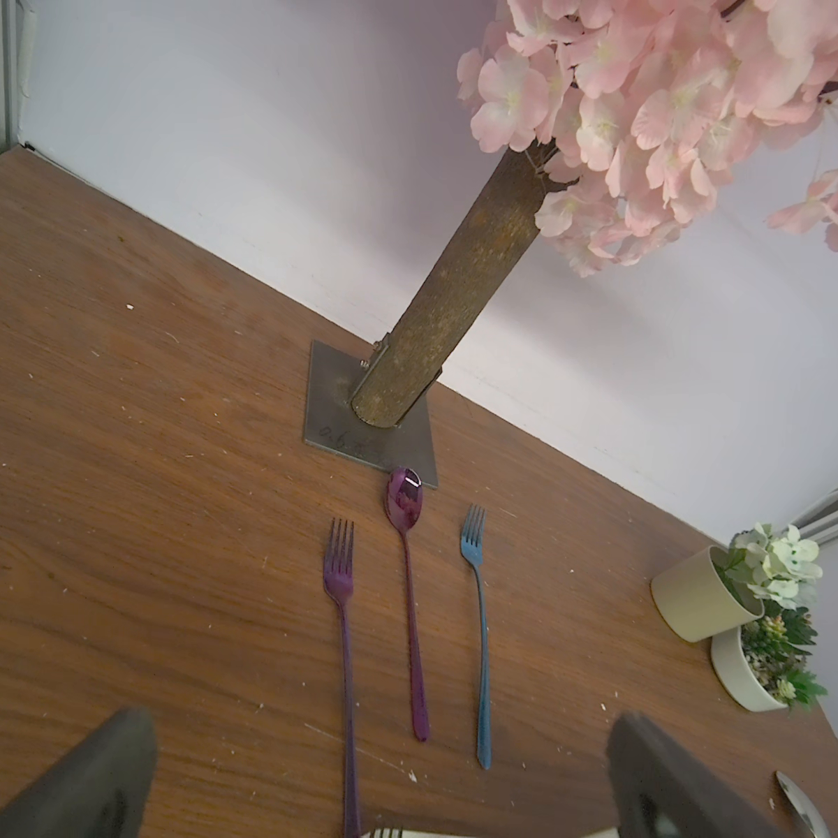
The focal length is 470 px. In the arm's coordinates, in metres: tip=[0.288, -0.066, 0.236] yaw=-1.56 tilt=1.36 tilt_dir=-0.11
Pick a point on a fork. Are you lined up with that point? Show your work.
Fork: at (341, 531)
Going straight down, the gripper lands: below the picture
Error right in the picture ≈ 0.082 m
Error up in the picture ≈ 0.228 m
Picture right, in the arm's axes = (cos(yaw), sin(yaw)) = (cos(-1.56), sin(-1.56)) = (0.011, -1.000)
Picture up, in the arm's axes = (-sin(yaw), cos(yaw)) = (1.000, 0.011)
Move = error right * picture right + error up * picture up = 0.082 * (0.011, -1.000) + 0.228 * (1.000, 0.011) = (0.229, -0.079) m
Target = tip + move = (0.288, -0.066) + (0.229, -0.079) = (0.517, -0.145) m
Distance to move = sqrt(0.229^2 + (-0.079)^2) = 0.242 m
Lined up (within 0.02 m)? 0.242 >= 0.02, so no
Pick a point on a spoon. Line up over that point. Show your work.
Spoon: at (406, 487)
Going straight down, the gripper lands: below the picture
Error right in the picture ≈ 0.135 m
Error up in the picture ≈ 0.283 m
Picture right, in the arm's axes = (cos(yaw), sin(yaw)) = (cos(-1.56), sin(-1.56)) = (0.011, -1.000)
Picture up, in the arm's axes = (-sin(yaw), cos(yaw)) = (1.000, 0.011)
Move = error right * picture right + error up * picture up = 0.135 * (0.011, -1.000) + 0.283 * (1.000, 0.011) = (0.284, -0.132) m
Target = tip + move = (0.288, -0.066) + (0.284, -0.132) = (0.572, -0.198) m
Distance to move = sqrt(0.284^2 + (-0.132)^2) = 0.313 m
Lined up before the move (within 0.02 m)? 0.313 >= 0.02, so no
